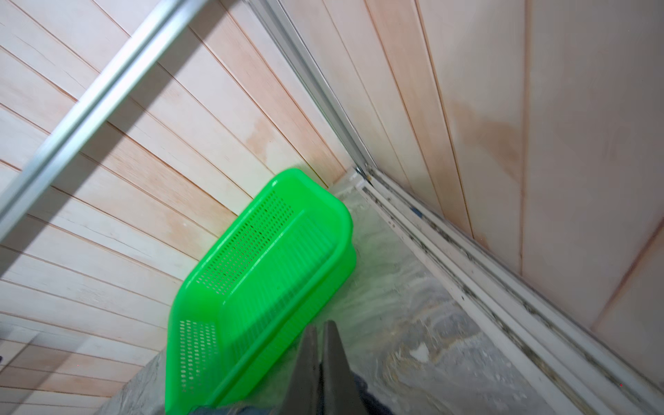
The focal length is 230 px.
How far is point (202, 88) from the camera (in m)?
0.376
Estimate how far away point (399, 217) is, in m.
0.399
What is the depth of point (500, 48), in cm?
12.8
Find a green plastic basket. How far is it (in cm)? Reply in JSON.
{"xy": [275, 267], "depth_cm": 48.2}
